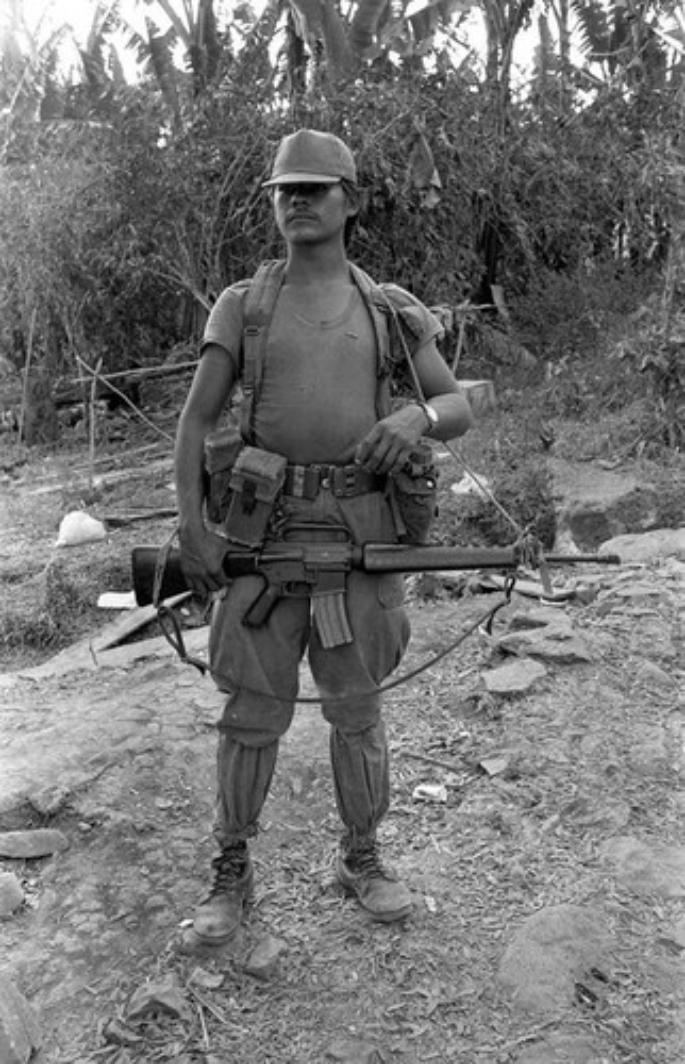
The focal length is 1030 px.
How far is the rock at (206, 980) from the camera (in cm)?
252.9
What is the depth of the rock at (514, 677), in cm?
424.6
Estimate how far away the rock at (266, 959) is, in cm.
261.3
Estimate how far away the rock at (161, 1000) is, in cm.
239.3
